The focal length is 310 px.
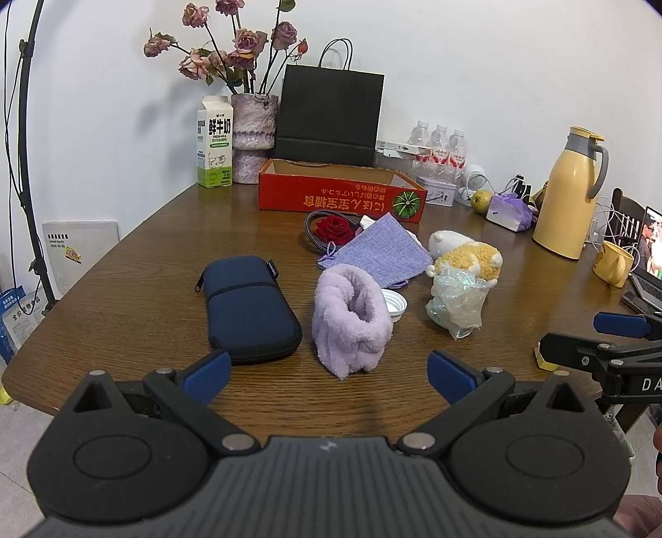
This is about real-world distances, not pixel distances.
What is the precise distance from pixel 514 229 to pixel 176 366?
78.7 centimetres

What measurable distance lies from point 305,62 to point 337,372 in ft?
2.74

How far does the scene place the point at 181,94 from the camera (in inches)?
28.19

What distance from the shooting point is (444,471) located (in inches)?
1.98

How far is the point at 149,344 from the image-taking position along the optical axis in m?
0.23

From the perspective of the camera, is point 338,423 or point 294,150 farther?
point 294,150

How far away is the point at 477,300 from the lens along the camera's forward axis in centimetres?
26.4

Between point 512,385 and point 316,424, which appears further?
point 316,424

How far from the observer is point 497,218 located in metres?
0.72

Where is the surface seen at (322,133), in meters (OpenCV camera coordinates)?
(-0.019, -0.360, 0.723)

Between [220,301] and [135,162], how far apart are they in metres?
0.84

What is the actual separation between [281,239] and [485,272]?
28.7 centimetres

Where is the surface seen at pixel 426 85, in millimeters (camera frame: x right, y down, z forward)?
(290, -570, 763)

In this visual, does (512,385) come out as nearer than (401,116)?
Yes

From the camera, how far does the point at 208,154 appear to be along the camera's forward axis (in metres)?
0.66

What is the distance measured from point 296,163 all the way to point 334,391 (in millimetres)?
653

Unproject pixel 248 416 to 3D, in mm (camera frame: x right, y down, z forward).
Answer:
(-53, 92, 184)

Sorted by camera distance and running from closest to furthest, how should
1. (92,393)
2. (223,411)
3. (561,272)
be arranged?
(92,393), (223,411), (561,272)

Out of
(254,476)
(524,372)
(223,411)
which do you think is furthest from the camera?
(524,372)

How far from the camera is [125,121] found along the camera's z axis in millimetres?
722

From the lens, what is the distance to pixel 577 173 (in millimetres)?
500

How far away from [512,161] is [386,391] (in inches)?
40.03

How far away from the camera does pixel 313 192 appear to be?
1.833 feet
